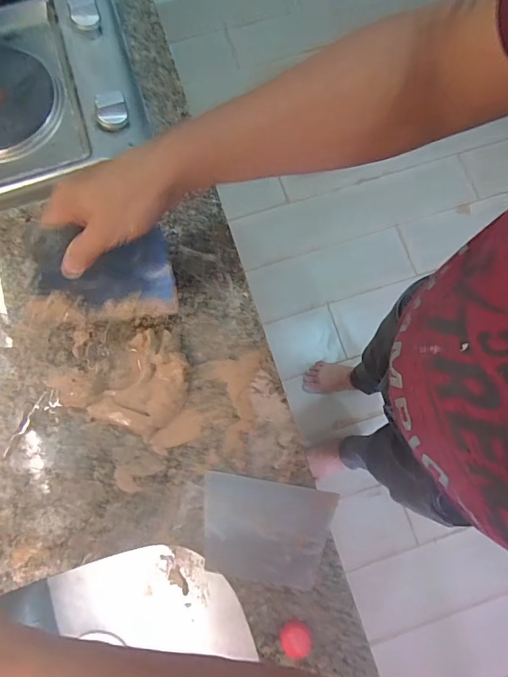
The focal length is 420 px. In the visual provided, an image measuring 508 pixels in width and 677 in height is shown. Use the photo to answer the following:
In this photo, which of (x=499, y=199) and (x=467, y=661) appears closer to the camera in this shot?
(x=467, y=661)

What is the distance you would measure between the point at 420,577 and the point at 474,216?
1.273m

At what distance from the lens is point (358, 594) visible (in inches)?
49.38

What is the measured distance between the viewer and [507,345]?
25.5 cm

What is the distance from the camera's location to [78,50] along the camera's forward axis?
544 millimetres

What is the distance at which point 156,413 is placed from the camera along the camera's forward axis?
1.503ft

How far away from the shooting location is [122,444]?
0.464 meters

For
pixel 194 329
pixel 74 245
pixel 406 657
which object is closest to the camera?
pixel 74 245

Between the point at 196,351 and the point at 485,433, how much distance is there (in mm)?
305

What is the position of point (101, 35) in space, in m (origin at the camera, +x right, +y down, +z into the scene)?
(-0.203, -0.403, 0.554)

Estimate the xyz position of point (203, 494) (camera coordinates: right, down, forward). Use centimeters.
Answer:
(-5.4, 16.9, 45.3)

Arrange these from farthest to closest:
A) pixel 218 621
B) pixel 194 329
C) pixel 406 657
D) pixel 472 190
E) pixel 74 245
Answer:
1. pixel 472 190
2. pixel 406 657
3. pixel 218 621
4. pixel 194 329
5. pixel 74 245

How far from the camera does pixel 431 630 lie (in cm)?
123.9

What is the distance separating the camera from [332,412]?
1.367 meters

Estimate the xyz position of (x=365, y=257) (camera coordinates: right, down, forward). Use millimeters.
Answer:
(421, -305, 1570)

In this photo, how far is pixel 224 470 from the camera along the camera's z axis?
45.9 cm

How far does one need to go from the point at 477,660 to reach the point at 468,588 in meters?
0.189

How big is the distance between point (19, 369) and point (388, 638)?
130.7cm

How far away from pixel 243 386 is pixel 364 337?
3.416 ft

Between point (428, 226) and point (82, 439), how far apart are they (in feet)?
4.894

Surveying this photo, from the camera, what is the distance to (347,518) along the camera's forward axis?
50.42 inches

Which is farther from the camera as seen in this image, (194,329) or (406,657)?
(406,657)

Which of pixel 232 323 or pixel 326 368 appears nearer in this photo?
pixel 232 323
